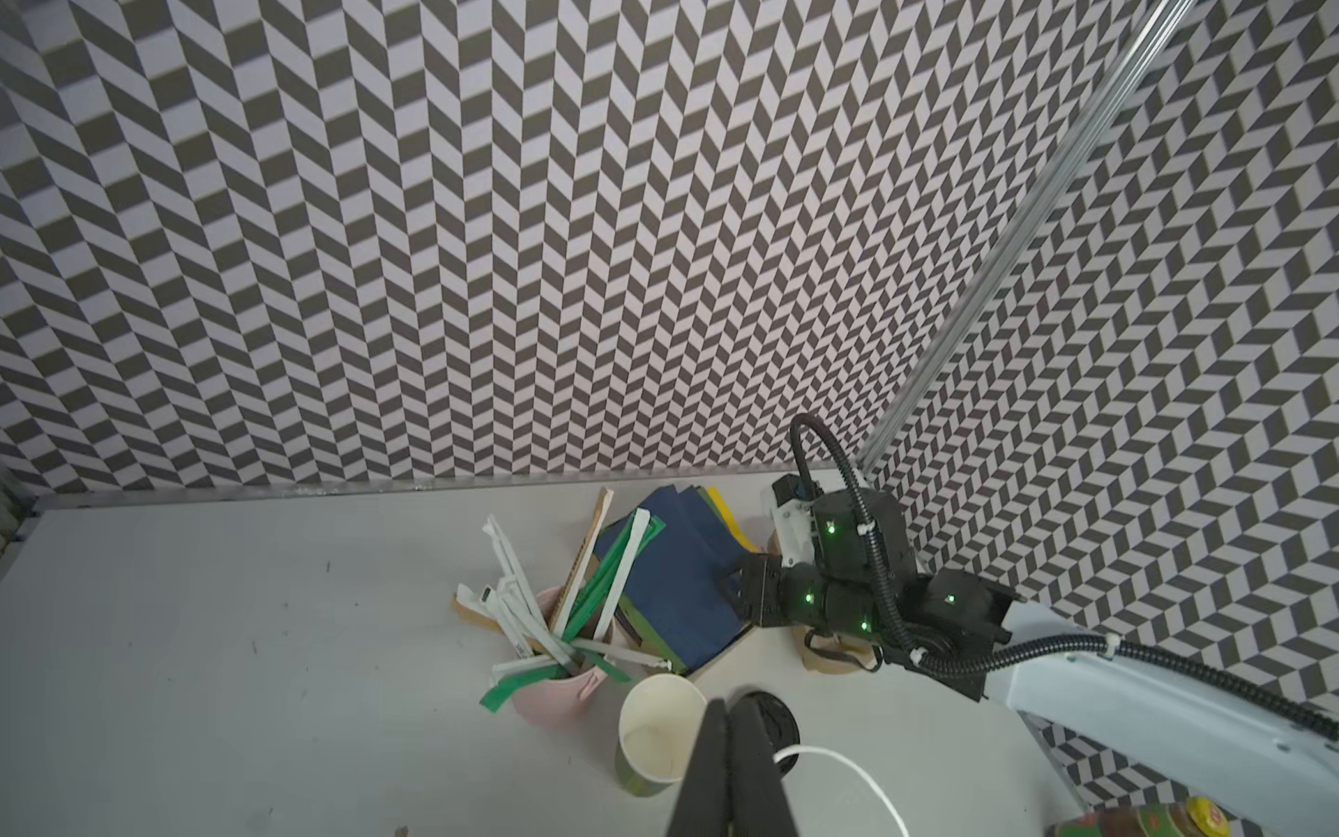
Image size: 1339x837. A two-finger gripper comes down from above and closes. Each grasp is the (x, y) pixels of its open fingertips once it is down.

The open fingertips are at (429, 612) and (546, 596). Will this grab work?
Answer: Yes

